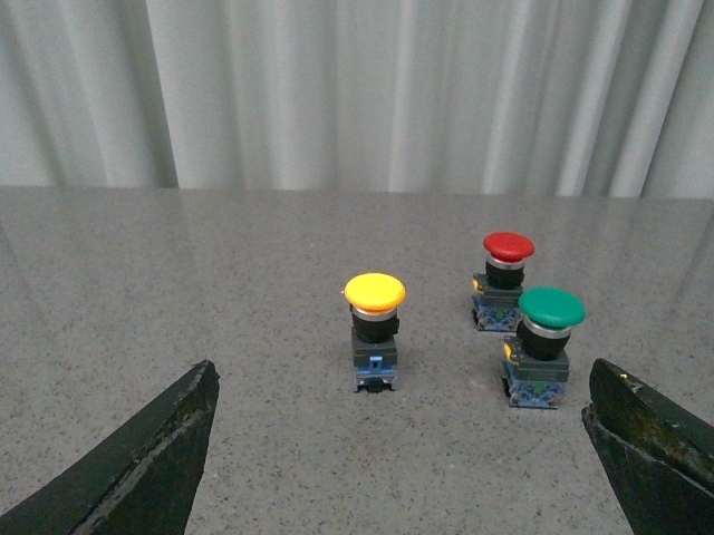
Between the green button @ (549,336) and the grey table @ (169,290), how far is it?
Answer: 0.336 m
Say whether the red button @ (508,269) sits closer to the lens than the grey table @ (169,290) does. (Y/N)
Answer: Y
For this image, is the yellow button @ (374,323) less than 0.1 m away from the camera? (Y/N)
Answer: N
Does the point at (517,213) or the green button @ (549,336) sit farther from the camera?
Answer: the point at (517,213)
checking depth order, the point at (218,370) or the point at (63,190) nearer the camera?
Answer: the point at (218,370)
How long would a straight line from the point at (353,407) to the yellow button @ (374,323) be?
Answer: 0.059 m
